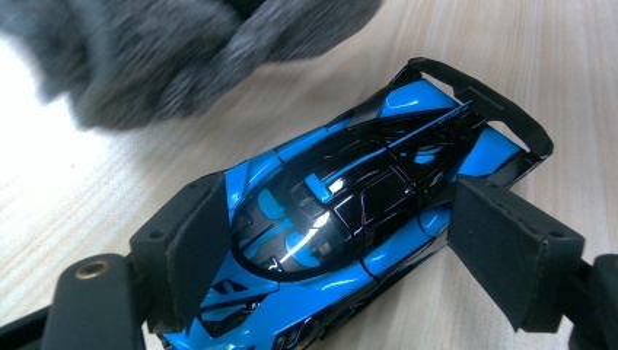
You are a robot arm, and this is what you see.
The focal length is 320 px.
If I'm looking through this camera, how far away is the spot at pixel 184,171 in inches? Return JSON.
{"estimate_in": 5.8}
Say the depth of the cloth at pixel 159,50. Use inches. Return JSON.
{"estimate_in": 4.0}
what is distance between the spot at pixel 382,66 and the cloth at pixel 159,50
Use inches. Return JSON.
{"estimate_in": 5.2}
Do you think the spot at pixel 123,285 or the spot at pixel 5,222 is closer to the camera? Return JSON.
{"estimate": "spot at pixel 123,285"}
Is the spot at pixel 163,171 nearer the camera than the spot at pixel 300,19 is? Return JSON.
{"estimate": false}
